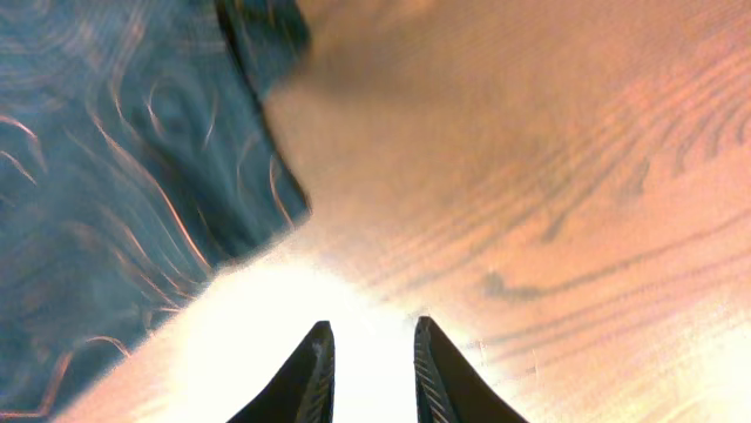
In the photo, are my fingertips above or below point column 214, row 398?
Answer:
above
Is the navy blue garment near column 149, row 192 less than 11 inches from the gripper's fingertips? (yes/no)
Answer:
yes
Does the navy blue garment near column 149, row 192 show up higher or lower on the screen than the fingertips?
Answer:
higher
